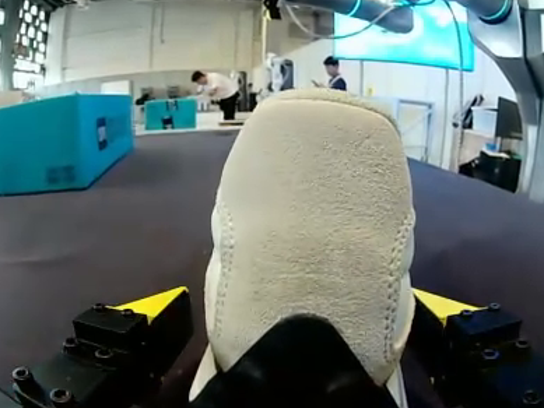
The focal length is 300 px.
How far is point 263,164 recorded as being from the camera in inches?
2.41

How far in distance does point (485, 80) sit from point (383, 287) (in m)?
3.36

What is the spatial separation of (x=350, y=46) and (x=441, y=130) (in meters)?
1.87

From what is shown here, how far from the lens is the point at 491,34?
499mm

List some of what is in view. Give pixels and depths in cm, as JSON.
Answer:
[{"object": "white shoe", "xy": [308, 217], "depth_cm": 5.9}]

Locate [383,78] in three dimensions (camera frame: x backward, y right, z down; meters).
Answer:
(-3.355, 1.420, -1.599)

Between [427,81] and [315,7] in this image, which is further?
[427,81]

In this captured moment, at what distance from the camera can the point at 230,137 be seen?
2.850ft

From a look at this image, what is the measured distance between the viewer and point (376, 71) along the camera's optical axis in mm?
3399

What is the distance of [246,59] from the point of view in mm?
6199

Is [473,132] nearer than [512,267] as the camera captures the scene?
No

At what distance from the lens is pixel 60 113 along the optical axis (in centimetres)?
33.1

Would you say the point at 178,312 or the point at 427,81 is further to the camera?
the point at 427,81

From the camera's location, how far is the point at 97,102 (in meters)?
0.42

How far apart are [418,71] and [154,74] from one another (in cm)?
566.2

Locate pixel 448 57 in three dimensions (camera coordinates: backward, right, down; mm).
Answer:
(-1567, 1185, -983)

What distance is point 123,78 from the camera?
5.90 meters

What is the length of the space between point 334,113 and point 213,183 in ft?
1.23
